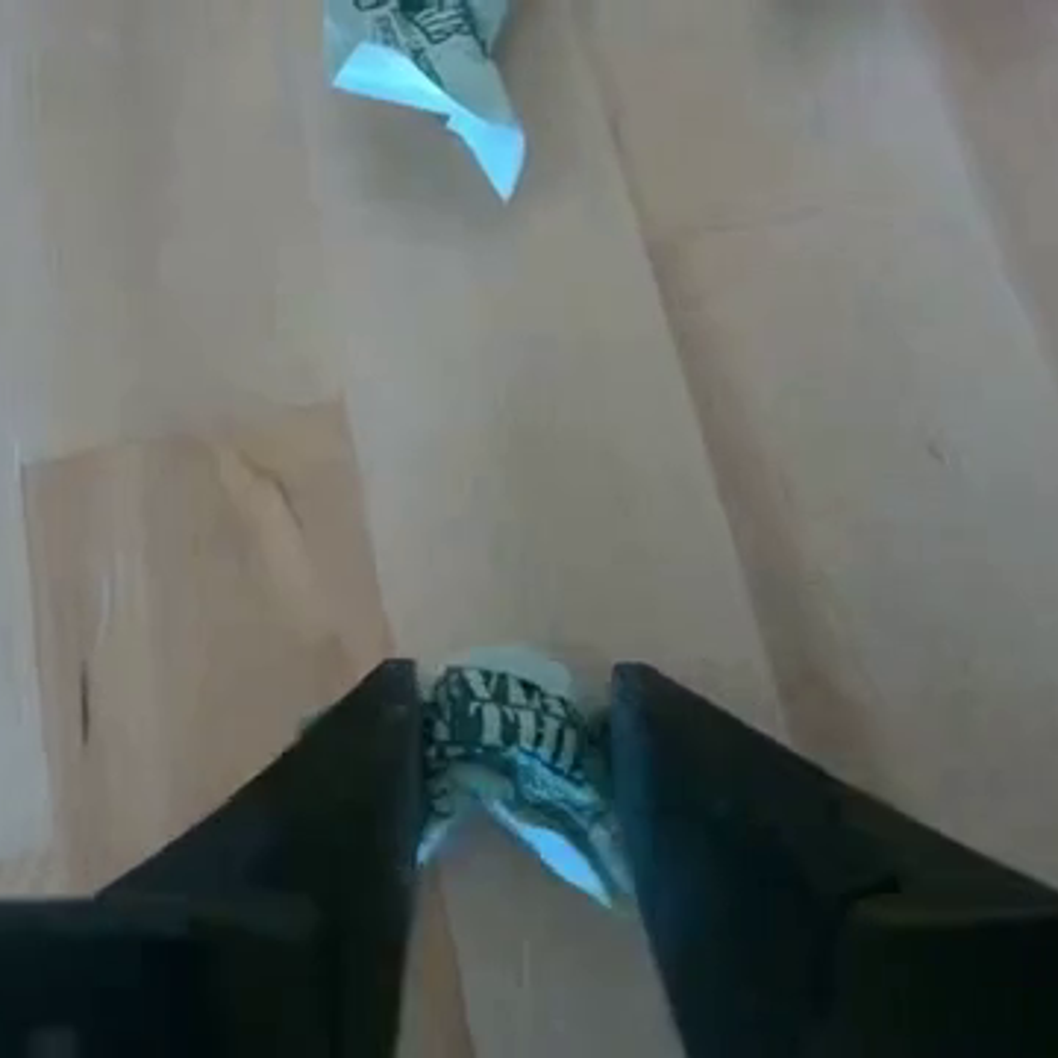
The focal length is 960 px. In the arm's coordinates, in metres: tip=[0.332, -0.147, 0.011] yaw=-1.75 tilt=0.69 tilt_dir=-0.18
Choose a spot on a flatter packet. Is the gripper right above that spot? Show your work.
Flatter packet: pixel (407, 45)
Where the gripper would land: (519, 703)
Gap right in the image: about -0.013 m
Gap up in the image: about 0.084 m
Image right, in the arm's axes = (cos(yaw), sin(yaw)) = (cos(-1.75), sin(-1.75)) = (-0.178, -0.984)
Image up, in the arm's axes = (-sin(yaw), cos(yaw)) = (0.984, -0.178)
Move = gap right * image right + gap up * image up = -0.013 * (-0.178, -0.984) + 0.084 * (0.984, -0.178) = (0.085, -0.002) m
Target = tip + move = (0.332, -0.147) + (0.085, -0.002) = (0.417, -0.149) m
Distance to move = sqrt(0.085^2 + (-0.002)^2) = 0.085 m
Lined up (within 0.02 m)? 0.085 >= 0.02, so no
